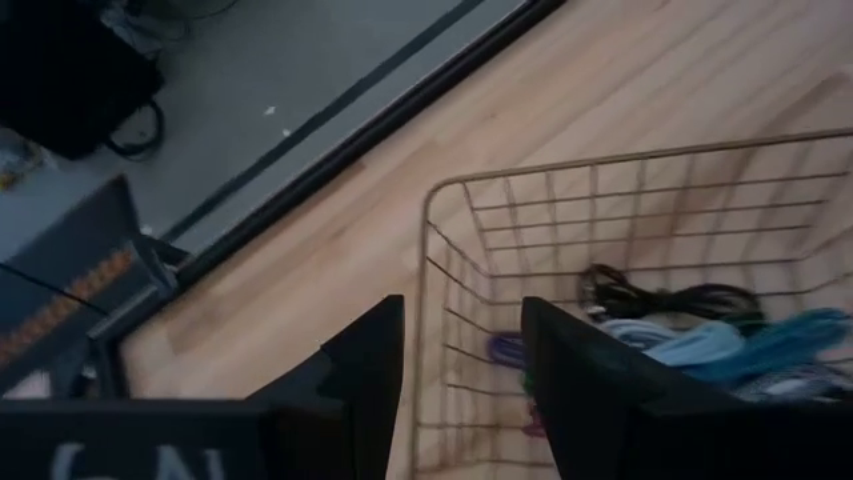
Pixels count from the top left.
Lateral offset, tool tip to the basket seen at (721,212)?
23.3cm right
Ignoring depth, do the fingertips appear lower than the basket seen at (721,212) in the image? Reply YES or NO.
YES
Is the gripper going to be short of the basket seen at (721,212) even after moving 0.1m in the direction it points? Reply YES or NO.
YES
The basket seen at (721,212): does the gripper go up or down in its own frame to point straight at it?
down
